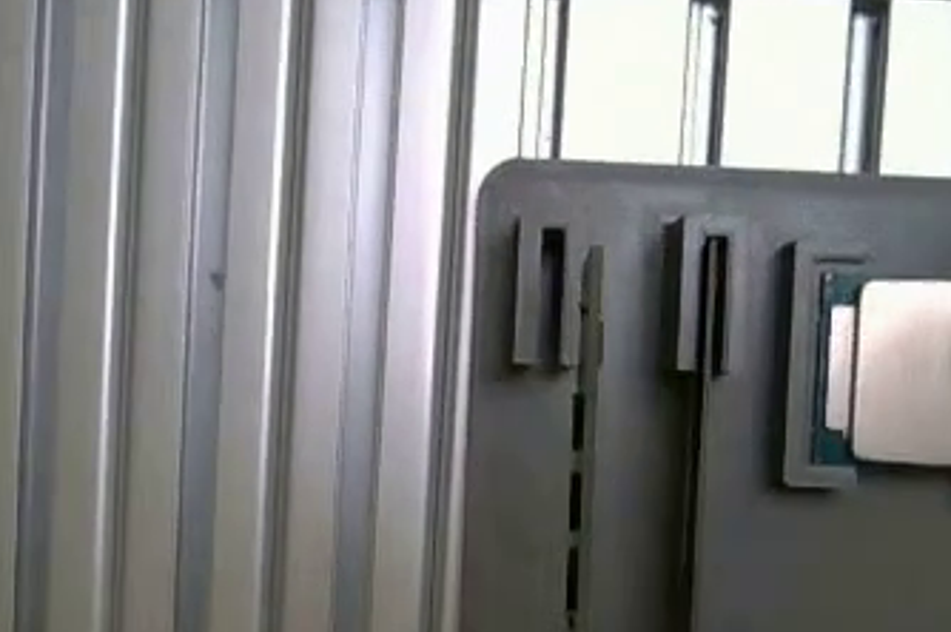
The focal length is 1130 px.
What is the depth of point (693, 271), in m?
0.25
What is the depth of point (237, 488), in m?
0.28
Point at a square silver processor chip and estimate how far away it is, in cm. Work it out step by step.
Position in the image: (938, 357)
Edges: (932, 465), (940, 283)
Apparent size = √((940 − 932)² + (465 − 283)²) = 182 px
Real size ≈ 4.2 cm
Depth = focal length × real size ÷ apparent size = 1130 × 4.2 ÷ 182 = 26.1 cm
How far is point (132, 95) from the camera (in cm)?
27.5
